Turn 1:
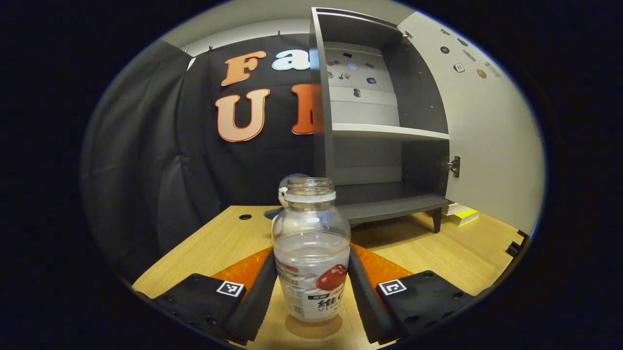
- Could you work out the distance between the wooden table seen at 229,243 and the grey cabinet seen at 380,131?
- 52.8 centimeters
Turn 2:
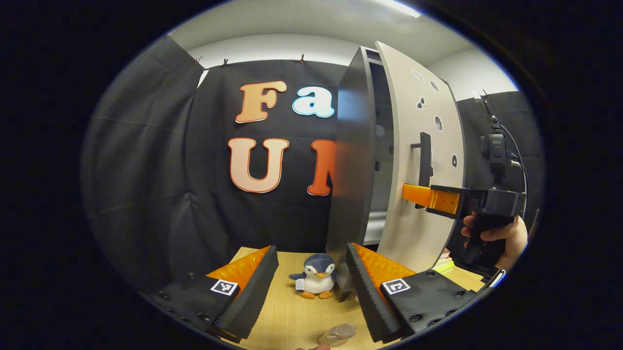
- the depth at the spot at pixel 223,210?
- 75.8 centimeters
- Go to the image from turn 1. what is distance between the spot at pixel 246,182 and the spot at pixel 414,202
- 72.6 centimeters
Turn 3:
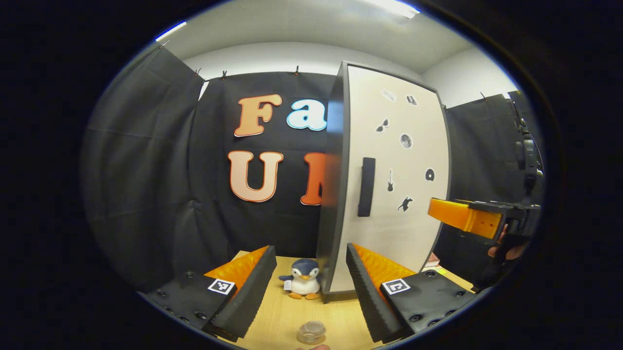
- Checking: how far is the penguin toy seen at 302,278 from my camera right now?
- 42.9 centimeters
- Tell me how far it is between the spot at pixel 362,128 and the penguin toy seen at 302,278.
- 55.8 centimeters
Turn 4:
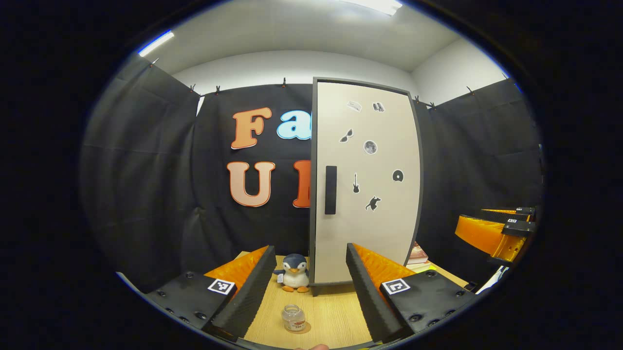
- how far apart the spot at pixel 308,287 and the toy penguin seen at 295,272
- 15.2 centimeters
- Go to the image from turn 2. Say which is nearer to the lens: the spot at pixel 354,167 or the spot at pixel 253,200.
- the spot at pixel 354,167
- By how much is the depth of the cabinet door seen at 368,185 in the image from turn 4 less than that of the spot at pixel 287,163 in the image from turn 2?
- 30.4 centimeters
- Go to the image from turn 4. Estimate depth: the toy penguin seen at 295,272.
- 51.1 centimeters
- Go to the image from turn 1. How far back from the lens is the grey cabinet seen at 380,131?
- 27.7 centimeters
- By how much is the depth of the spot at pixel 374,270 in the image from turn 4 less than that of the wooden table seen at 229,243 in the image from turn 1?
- 30.2 centimeters
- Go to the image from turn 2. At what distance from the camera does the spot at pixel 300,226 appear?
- 76.7 centimeters
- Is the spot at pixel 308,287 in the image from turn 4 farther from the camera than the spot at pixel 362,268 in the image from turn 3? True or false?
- true
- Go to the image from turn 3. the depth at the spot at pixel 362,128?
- 34.8 centimeters
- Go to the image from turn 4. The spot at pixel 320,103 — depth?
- 43.9 centimeters
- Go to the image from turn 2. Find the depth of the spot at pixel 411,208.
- 23.1 centimeters
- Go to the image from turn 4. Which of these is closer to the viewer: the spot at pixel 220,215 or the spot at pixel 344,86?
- the spot at pixel 344,86
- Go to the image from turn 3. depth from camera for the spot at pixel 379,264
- 9.4 centimeters
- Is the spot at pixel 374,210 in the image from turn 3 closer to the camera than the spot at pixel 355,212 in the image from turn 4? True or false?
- true
